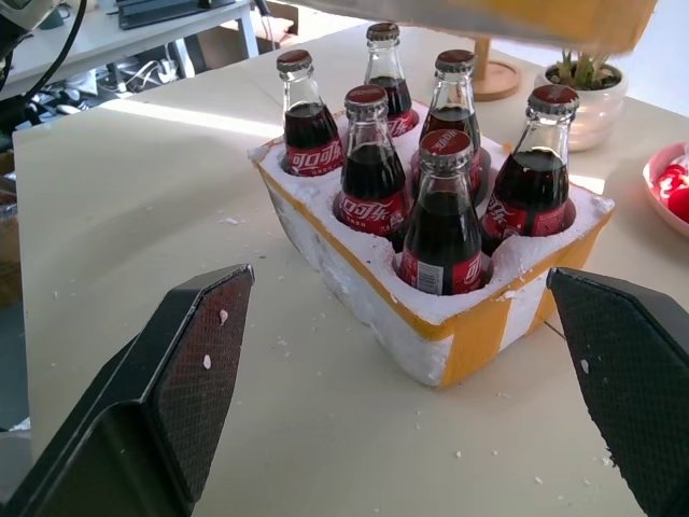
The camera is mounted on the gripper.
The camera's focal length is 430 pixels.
Q: quick q: the small potted plant @ (587, 93) under 1000 mm from the cam?
A. Yes
B. No
A: A. Yes
Q: how much behind the point at (584, 390) is the point at (441, 184)
A. 136 mm
B. 66 mm
C. 95 mm
D. 194 mm
A: A. 136 mm
Q: So which is further, the point at (651, 198) or the point at (495, 253)?
A. the point at (495, 253)
B. the point at (651, 198)
A: B. the point at (651, 198)
Q: The point at (604, 218) and the point at (202, 403): which of them is farther from the lens?
A. the point at (604, 218)
B. the point at (202, 403)
A: A. the point at (604, 218)
Q: Distance of the point at (594, 212) from the lens?
A. 278 mm
B. 176 mm
C. 440 mm
A: A. 278 mm
Q: I'd like to know the distance between the small potted plant @ (587, 93) and the point at (441, 184).
A. 259 mm
B. 364 mm
C. 510 mm
A: B. 364 mm
